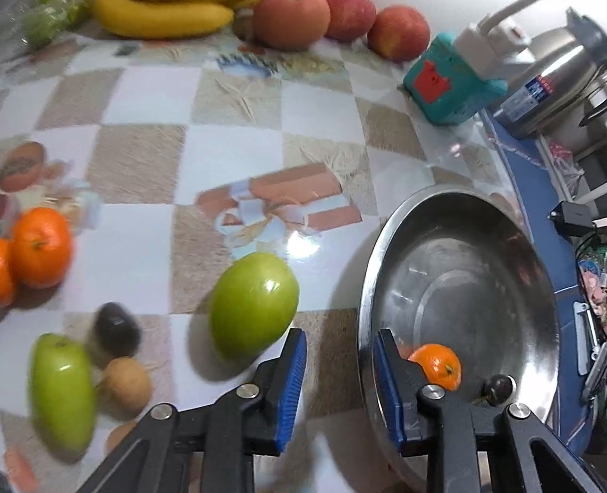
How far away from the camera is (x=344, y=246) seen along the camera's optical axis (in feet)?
0.592

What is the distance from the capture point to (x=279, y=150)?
18.8 cm

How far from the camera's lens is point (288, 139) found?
194 mm

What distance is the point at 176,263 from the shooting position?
14.5cm

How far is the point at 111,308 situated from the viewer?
10.9 centimetres

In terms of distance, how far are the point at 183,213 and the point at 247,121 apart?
80 mm

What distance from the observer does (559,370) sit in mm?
175

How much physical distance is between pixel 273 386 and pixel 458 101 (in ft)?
0.960

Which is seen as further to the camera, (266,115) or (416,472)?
(266,115)

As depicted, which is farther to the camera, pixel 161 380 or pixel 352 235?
pixel 352 235

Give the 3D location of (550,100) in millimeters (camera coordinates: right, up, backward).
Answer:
(366, 235, -279)

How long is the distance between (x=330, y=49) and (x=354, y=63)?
31mm

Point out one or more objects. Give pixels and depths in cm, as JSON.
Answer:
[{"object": "large green fruit", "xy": [253, 306], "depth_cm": 11.7}, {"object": "small brown fruit", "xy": [127, 384], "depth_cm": 9.8}, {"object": "dark avocado-like fruit", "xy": [115, 330], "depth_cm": 10.5}, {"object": "checkered desk", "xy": [153, 150], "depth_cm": 15.9}]

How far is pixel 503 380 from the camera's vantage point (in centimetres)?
16.6

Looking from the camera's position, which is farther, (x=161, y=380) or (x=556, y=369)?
(x=556, y=369)

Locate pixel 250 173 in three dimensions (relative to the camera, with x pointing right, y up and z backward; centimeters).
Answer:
(-3.4, 4.6, -17.6)

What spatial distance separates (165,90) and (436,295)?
252 mm

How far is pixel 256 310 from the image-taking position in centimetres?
11.7
